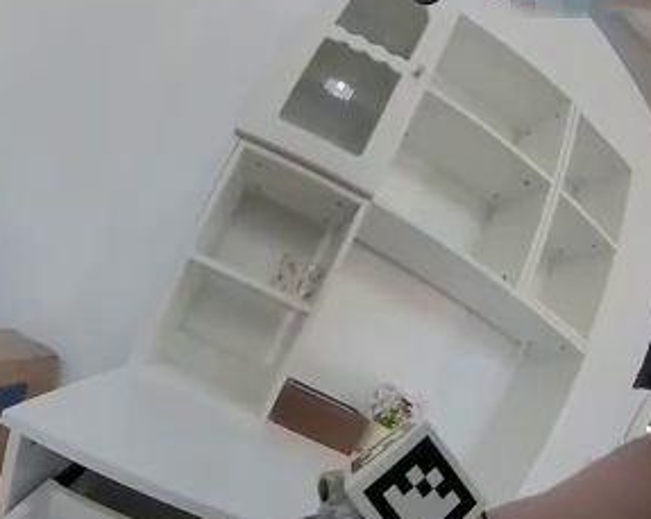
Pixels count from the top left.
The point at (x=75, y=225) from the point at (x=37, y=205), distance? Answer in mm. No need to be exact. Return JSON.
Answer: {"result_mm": 144}
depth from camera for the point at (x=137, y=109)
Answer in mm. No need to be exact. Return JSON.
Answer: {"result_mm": 886}
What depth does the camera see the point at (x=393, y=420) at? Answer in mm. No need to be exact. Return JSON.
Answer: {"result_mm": 767}
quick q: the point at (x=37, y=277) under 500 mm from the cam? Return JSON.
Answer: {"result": false}
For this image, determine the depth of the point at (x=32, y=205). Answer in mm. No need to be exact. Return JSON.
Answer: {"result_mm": 778}
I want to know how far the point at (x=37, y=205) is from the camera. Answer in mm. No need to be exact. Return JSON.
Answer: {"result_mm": 781}
